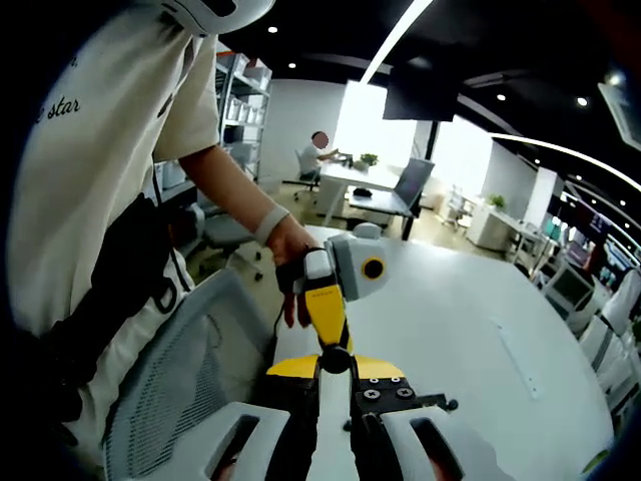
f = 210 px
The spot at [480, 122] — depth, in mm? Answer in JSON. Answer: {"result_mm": 3449}
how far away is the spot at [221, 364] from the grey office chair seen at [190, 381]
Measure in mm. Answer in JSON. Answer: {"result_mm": 69}
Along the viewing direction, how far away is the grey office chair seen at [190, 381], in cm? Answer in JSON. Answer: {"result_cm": 18.8}
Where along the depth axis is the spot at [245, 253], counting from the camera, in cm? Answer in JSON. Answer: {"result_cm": 190.4}
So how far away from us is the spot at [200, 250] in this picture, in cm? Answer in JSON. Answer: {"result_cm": 167.7}
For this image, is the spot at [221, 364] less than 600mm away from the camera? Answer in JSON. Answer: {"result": true}
